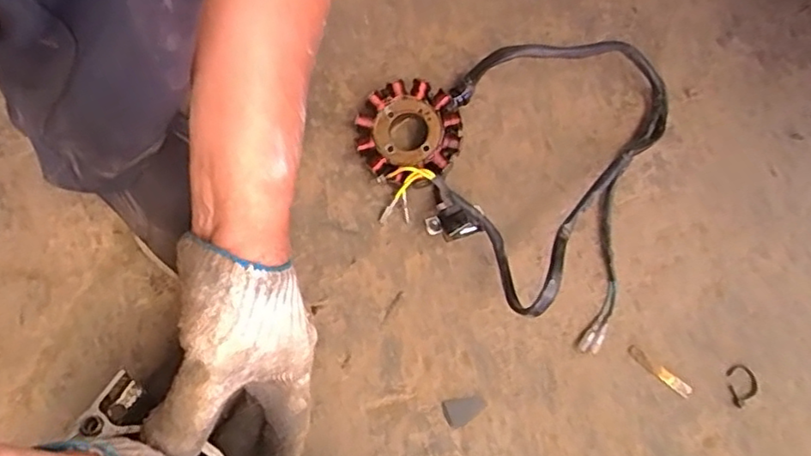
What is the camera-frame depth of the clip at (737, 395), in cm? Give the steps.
Edge pixels: (741, 363), (741, 408)
Actual span across the view ≈ 3.4 cm
Span in pixels = 408 - 363 = 45 px
Focal length ≈ 610 px
Depth = focal length × actual span / span in pixels = 610 × 3.4 / 45 = 46.1 cm
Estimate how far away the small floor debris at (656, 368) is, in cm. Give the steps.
Edge pixels: (628, 348), (690, 395)
Actual span across the view ≈ 5.9 cm
Span in pixels = √((690 - 628)² + (395 - 348)²) = 78 px
Depth = focal length × actual span / span in pixels = 610 × 5.9 / 78 = 46.1 cm
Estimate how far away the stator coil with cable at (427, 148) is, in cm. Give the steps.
Edge pixels: (353, 121), (667, 121)
Actual span across the view ≈ 24.4 cm
Span in pixels = 667 - 353 = 314 px
Depth = focal length × actual span / span in pixels = 610 × 24.4 / 314 = 47.4 cm
